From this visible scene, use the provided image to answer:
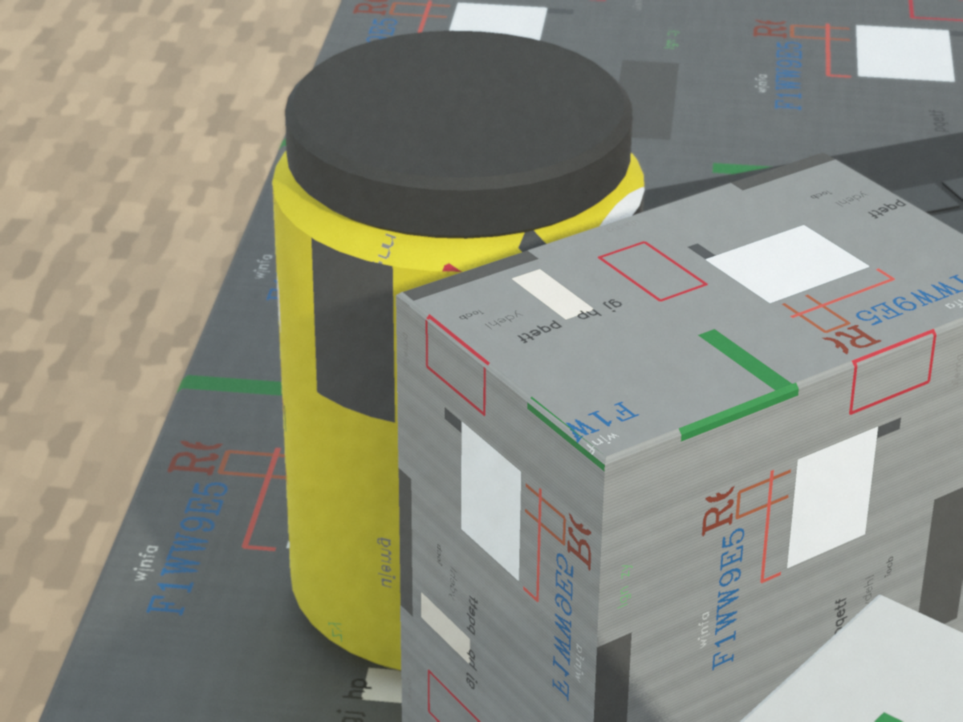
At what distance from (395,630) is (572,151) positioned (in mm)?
128

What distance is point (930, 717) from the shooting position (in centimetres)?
25.2

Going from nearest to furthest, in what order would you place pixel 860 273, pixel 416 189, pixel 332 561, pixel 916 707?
1. pixel 916 707
2. pixel 860 273
3. pixel 416 189
4. pixel 332 561

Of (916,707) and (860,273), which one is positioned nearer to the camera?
(916,707)

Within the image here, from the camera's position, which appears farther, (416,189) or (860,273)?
(416,189)

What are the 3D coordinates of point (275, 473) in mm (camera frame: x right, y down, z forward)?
(-57, 31, 639)

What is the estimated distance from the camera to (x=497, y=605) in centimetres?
40.0

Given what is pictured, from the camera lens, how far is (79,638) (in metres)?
0.58

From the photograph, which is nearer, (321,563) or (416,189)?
(416,189)

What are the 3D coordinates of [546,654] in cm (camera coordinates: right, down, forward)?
(1.1, 4.9, 39.0)

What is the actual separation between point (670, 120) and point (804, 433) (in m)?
0.45

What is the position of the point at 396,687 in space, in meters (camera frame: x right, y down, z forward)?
(-0.021, 0.080, 0.564)

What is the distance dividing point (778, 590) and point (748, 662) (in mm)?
14

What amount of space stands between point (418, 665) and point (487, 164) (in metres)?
0.12

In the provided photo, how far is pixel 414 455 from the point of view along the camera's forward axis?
1.345ft

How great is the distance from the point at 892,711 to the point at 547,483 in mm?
126

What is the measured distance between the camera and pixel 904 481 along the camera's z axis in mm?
402

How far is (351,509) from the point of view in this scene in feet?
1.78

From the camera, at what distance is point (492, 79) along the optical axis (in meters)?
0.53

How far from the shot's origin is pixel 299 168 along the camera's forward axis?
51.2 centimetres

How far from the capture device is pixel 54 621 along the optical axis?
81.68 inches

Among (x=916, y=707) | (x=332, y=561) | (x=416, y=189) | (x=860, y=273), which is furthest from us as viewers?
(x=332, y=561)

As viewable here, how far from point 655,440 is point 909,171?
0.43 m
